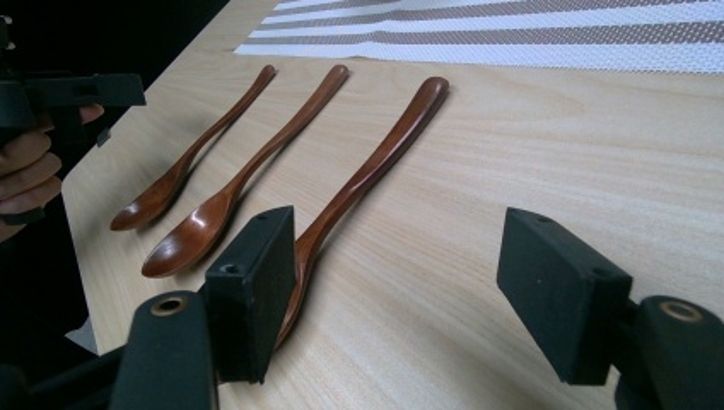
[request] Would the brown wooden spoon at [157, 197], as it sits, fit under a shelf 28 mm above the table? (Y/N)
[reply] Y.
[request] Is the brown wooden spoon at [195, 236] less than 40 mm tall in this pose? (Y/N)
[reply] Y.
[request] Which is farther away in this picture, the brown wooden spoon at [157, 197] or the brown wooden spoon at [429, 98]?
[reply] The brown wooden spoon at [157, 197].
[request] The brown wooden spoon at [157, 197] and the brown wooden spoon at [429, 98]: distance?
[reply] 224 mm.
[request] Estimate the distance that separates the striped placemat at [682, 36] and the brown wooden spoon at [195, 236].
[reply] 250 mm.
